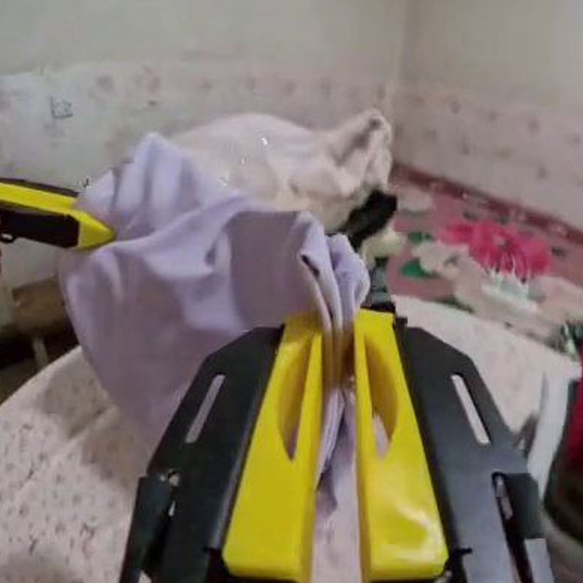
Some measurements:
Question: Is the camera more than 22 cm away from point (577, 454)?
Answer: yes

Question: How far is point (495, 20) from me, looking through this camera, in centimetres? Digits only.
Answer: 208.2

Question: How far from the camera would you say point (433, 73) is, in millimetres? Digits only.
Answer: 2498

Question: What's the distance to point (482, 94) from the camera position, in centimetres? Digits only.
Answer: 233.1

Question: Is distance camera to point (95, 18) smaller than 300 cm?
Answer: yes

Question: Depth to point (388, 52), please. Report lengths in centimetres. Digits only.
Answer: 259.1

